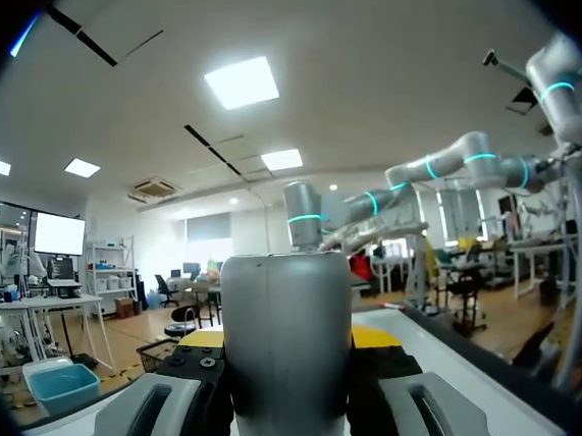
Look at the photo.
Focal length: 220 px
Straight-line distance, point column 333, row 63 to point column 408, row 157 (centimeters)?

264.6

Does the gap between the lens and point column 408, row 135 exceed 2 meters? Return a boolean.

True

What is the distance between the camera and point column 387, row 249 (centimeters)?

477.2

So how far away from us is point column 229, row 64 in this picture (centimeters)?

151.7

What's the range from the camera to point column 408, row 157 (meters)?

3.536

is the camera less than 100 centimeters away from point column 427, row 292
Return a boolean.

False

